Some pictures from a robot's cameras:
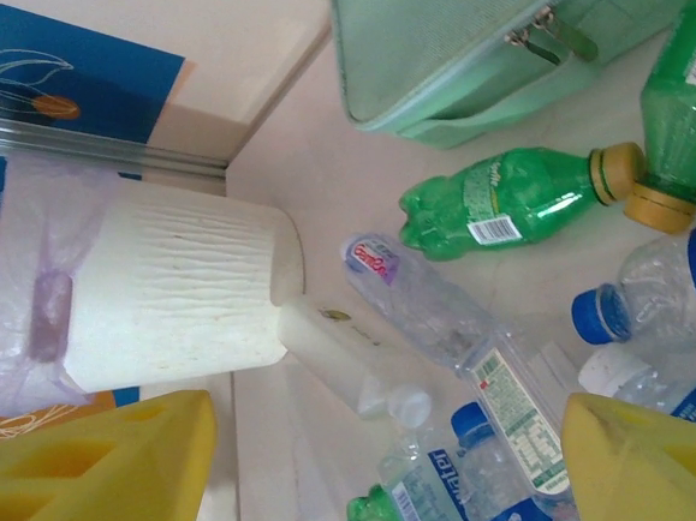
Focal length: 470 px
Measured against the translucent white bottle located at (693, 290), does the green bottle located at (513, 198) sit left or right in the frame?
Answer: Left
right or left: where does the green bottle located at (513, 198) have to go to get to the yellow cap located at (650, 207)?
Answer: Right
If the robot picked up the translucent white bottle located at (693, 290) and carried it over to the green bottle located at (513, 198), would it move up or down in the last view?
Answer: Up
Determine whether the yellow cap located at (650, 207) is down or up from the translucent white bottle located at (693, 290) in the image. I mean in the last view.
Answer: Up
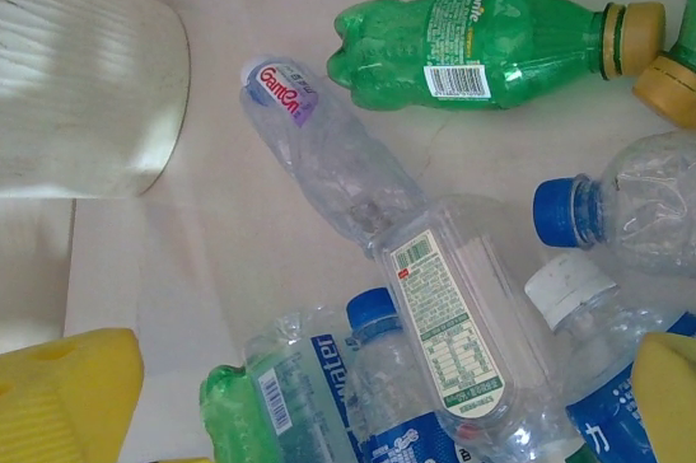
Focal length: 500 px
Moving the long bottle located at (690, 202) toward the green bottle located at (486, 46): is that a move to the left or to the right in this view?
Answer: Left
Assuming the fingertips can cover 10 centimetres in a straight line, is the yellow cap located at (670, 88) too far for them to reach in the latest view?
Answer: Yes
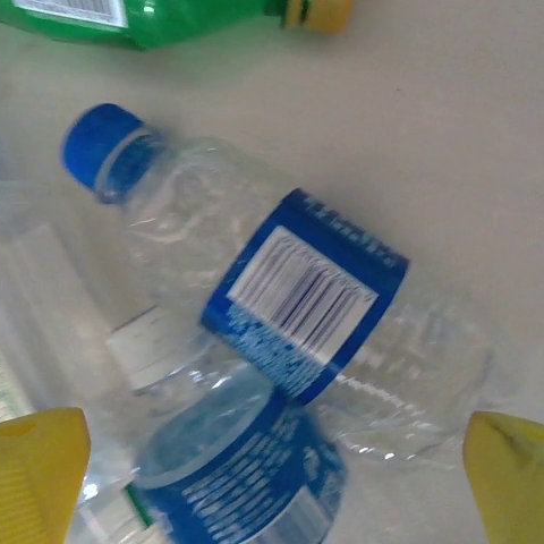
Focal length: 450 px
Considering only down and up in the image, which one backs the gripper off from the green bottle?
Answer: Down
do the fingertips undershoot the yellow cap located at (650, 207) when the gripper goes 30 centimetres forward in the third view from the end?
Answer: No
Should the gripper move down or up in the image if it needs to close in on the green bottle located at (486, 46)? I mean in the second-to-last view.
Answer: Up
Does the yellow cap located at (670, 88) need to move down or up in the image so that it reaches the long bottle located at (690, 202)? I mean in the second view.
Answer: Down
